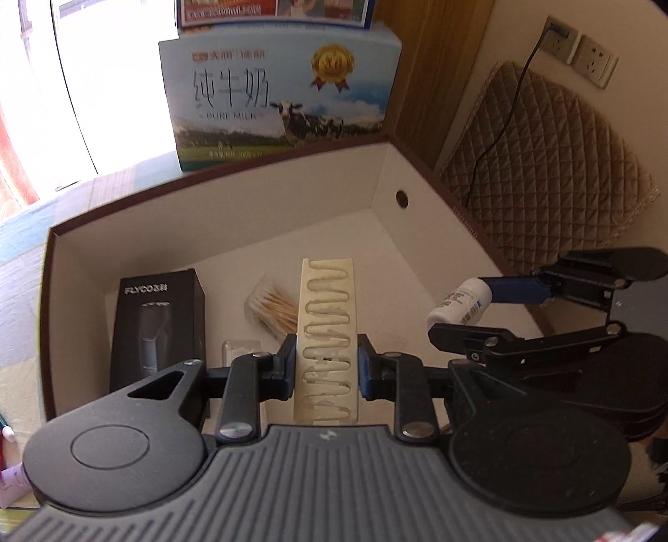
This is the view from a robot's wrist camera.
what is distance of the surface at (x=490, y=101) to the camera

52.9 cm

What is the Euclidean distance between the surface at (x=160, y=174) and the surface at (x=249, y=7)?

26.5 cm

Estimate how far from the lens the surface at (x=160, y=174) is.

39.6 cm

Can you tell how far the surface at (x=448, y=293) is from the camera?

29.6 cm

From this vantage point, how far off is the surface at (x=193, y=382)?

8.0 cm

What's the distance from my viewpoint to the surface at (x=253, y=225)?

31.4 cm

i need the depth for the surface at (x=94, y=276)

24.9 cm

